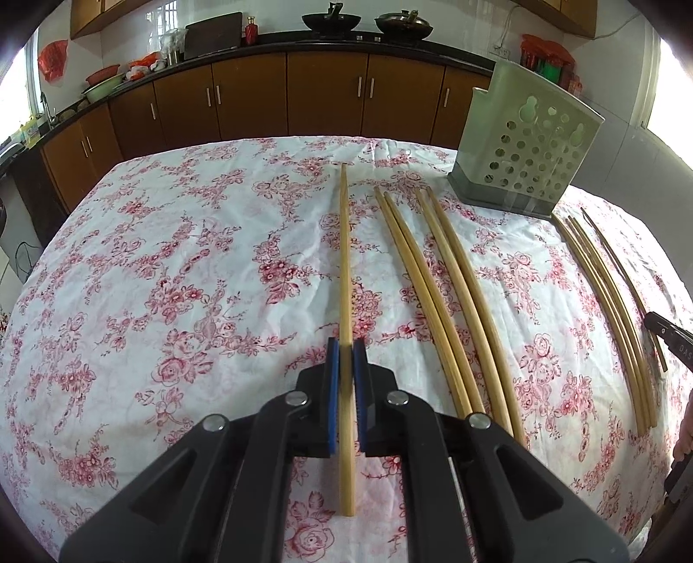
Which of the perforated holder near column 526, row 169 and the tabletop near column 173, row 260 is at the greater distance from the camera?
=> perforated holder
Work out how far the loose chopsticks near column 421, row 286 is from the camera's viewpoint. I need it in cm. Round it.
=> 16
How far back from the lens is the single chopstick near column 344, row 260? I need it in cm. Round it.
=> 17
Camera-to-point column 422, row 80 range? I need it in cm. Round it.
=> 99
I wonder if point column 305, row 236 is further away from the camera than point column 280, row 481. True or false?
=> True
Depth to point column 515, row 142, please. I need it in cm. Round it.
=> 17
depth from camera for point column 295, row 179
I need it in cm. Round it.
=> 23
How much distance separates the camera from point column 183, row 157? I need it in cm. Round it.
=> 27
